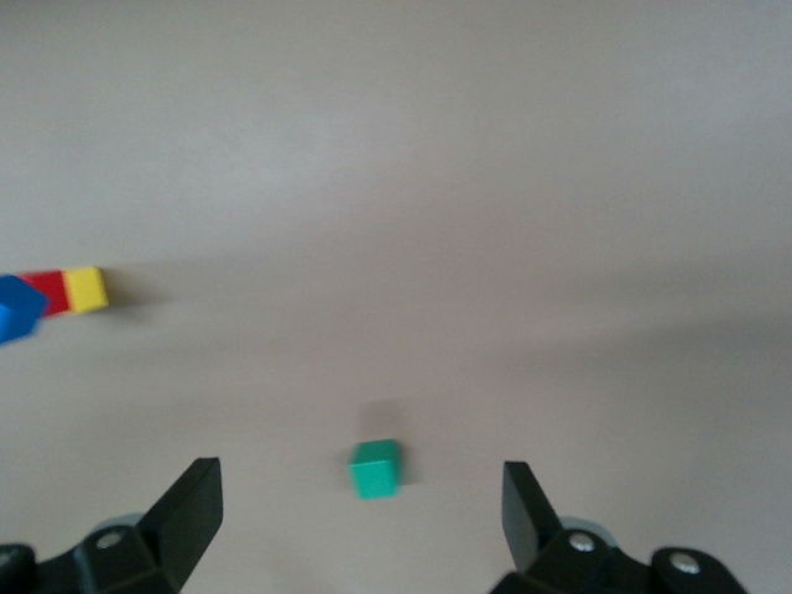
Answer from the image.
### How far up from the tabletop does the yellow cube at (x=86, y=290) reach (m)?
0.05 m

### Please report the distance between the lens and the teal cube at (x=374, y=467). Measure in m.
0.55 m

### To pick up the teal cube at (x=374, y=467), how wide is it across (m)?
0.06 m

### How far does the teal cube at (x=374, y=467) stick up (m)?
0.06 m

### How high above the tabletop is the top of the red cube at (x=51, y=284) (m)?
0.09 m

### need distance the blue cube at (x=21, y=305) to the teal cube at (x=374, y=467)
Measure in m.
0.40 m

